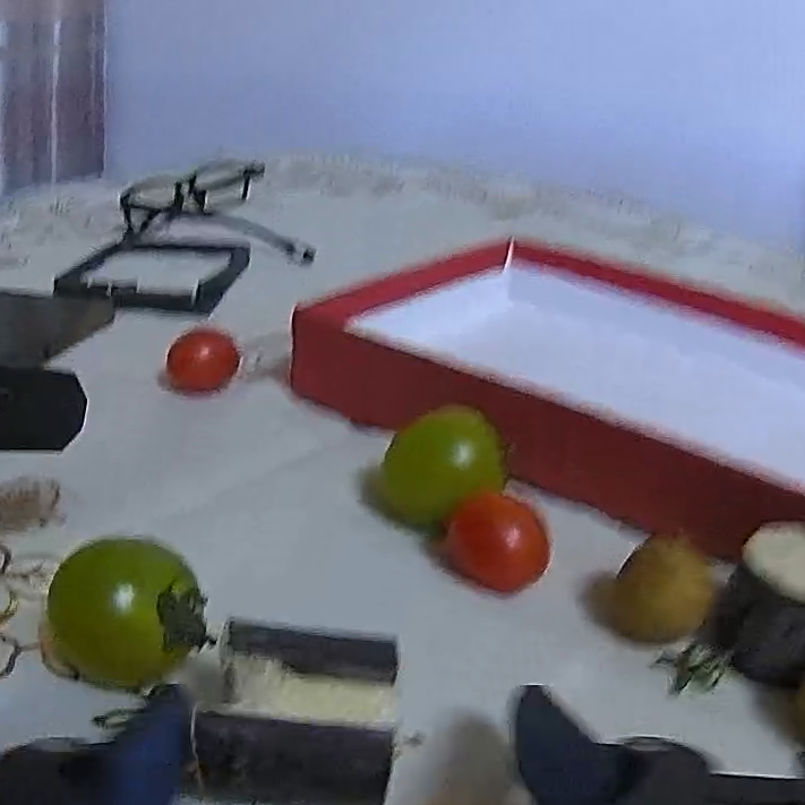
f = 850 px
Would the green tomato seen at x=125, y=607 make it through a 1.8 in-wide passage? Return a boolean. True
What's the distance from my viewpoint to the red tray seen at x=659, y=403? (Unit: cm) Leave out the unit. 33
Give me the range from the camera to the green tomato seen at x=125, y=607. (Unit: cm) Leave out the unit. 17
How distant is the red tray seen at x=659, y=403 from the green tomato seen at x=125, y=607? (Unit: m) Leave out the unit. 0.25
